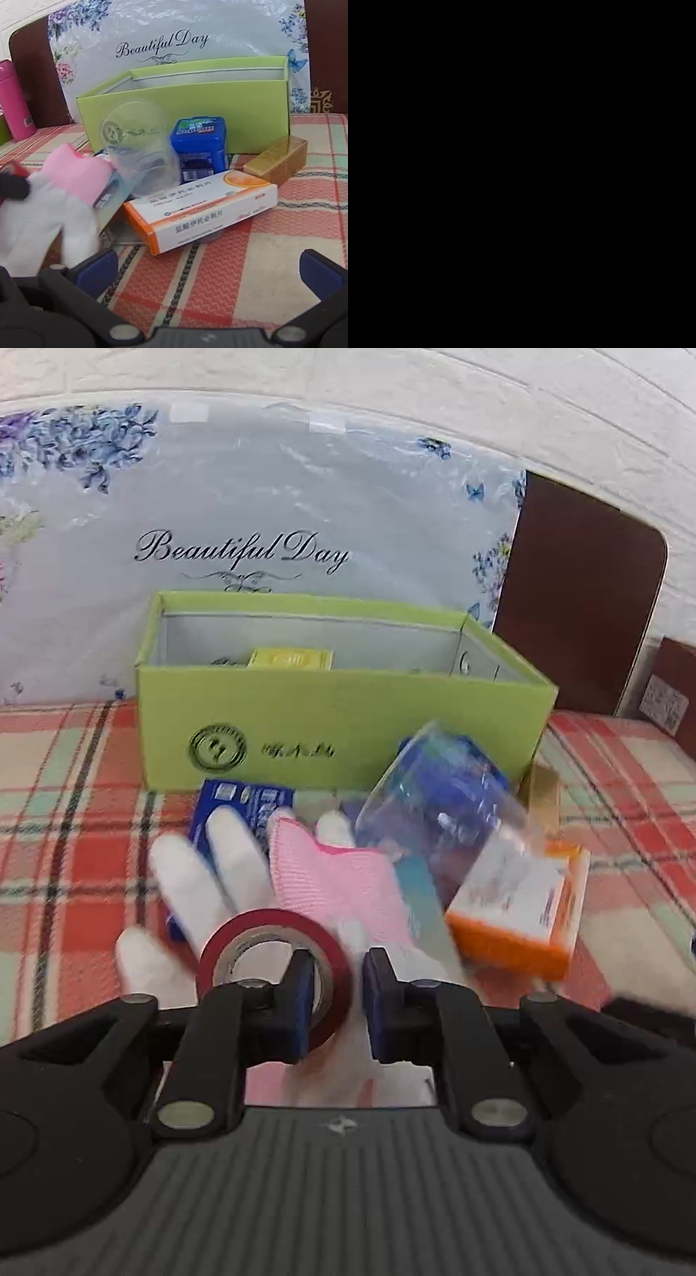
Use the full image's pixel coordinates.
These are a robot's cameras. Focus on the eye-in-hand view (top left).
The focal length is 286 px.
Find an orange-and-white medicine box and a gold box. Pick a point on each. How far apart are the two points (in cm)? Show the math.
Orange-and-white medicine box: pixel (203, 213), depth ≈ 20.3 cm
Gold box: pixel (278, 161), depth ≈ 26.6 cm
Difference in the image plane ≈ 8.2 cm
Depth difference = 26.6 − 20.3 = 6.3 cm
Distance = √(difference in the image plane² + depth difference²) = √(8.2² + 6.3²) = 10.3 cm
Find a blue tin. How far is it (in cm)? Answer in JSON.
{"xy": [199, 144], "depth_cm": 26.8}
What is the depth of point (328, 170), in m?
0.289
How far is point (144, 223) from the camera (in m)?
0.196
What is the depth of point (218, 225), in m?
0.211
